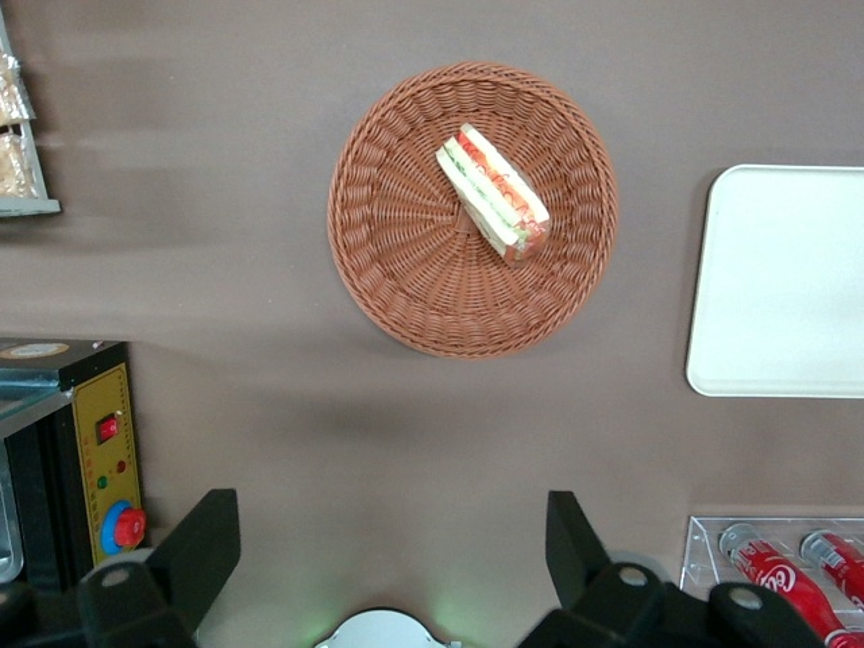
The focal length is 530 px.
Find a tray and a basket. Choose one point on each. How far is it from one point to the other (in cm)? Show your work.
Tray: pixel (778, 316), depth ≈ 61.0 cm
Basket: pixel (415, 263), depth ≈ 58.4 cm
Offset in the image plane ≈ 42.9 cm
Depth offset = 61.0 - 58.4 = 2.6 cm
Distance = sqrt(offset in the image plane^2 + depth offset^2) = sqrt(42.9^2 + 2.6^2) = 43.0 cm
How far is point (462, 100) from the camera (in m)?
0.530
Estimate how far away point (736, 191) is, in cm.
57.7
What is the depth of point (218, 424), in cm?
63.9
